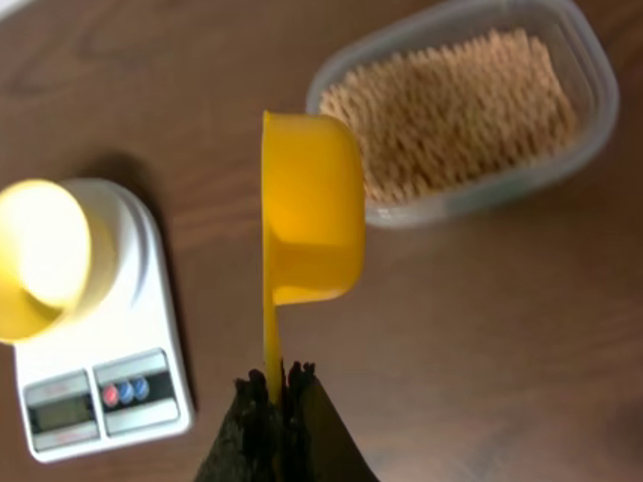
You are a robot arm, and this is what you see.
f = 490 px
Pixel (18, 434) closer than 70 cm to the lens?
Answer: Yes.
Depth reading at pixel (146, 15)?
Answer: 45.6 cm.
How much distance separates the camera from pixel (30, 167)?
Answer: 45.5 cm.
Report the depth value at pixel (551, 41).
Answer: 30.0 cm.
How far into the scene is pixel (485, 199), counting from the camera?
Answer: 27.9 cm.
